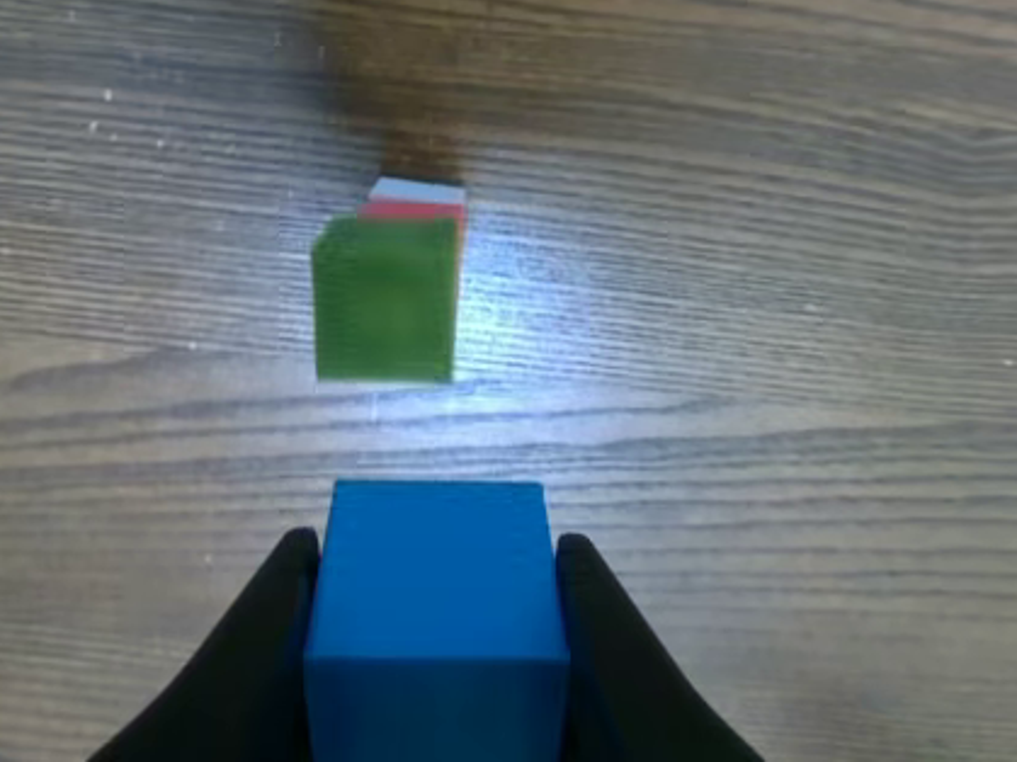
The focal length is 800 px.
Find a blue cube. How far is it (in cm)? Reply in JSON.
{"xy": [438, 654], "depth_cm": 7.6}
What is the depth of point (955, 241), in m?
0.237
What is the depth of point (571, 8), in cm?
22.1
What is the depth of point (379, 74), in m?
0.229
